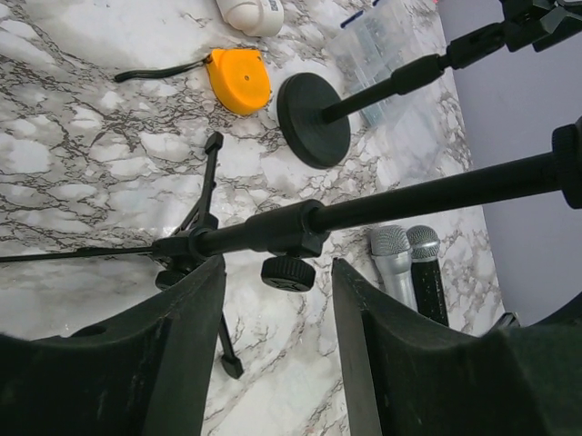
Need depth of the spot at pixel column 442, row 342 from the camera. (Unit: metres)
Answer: About 0.063 metres.
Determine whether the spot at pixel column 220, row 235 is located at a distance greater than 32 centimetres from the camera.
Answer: No.
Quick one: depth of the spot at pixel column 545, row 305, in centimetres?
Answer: About 75.8 centimetres.
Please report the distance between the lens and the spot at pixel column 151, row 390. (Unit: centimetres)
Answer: About 6.9 centimetres.
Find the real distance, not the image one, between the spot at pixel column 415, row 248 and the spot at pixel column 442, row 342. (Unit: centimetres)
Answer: About 43.5 centimetres.
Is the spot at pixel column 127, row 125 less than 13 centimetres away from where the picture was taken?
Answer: No.
